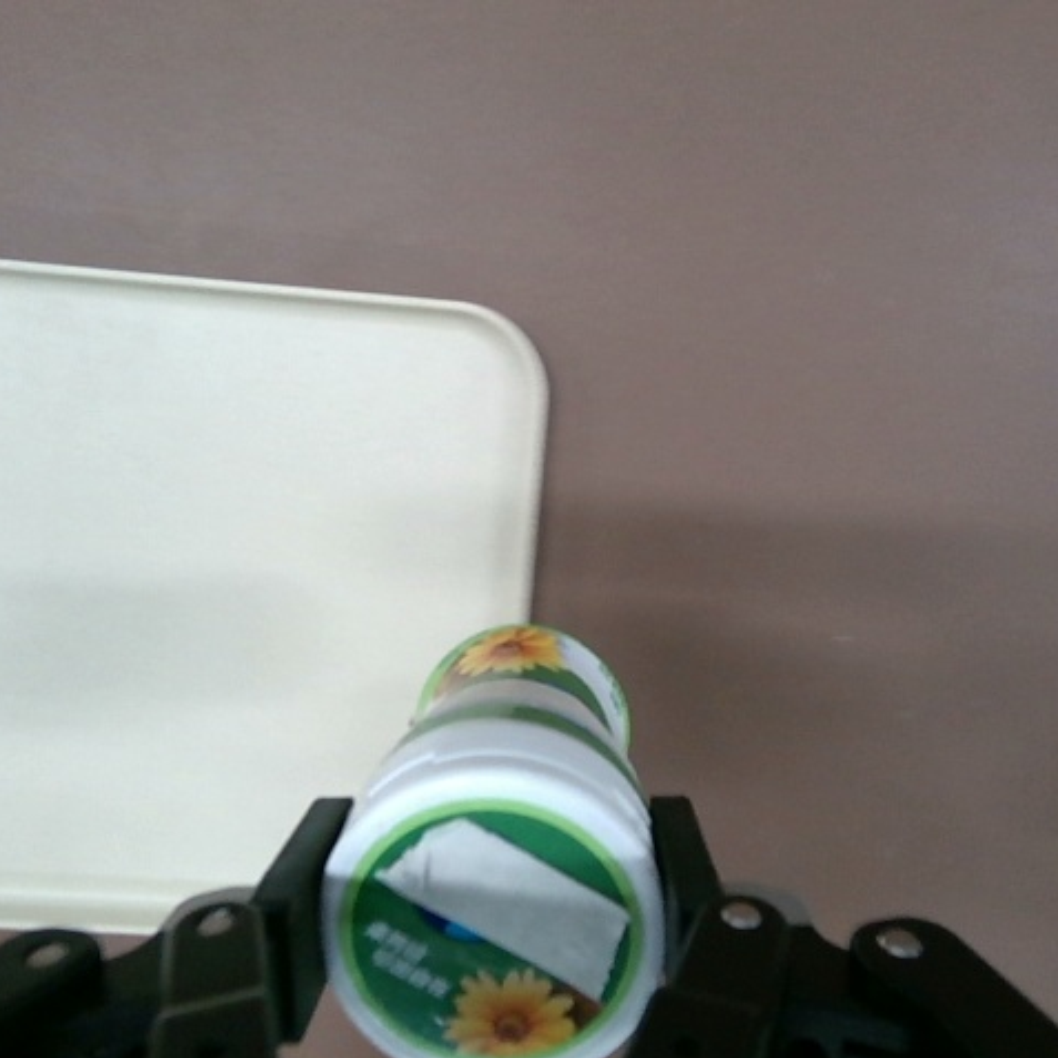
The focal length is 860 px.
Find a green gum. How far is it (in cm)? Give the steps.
Position in the image: (497, 877)
Edge pixels: (338, 845), (653, 845)
Apparent size = 653 - 338 = 315 px
Actual size ≈ 4.7 cm
Depth = focal length * actual size / apparent size = 860 * 4.7 / 315 = 12.8 cm
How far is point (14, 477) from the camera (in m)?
0.32
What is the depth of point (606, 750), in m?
0.14
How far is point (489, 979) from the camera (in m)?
0.13
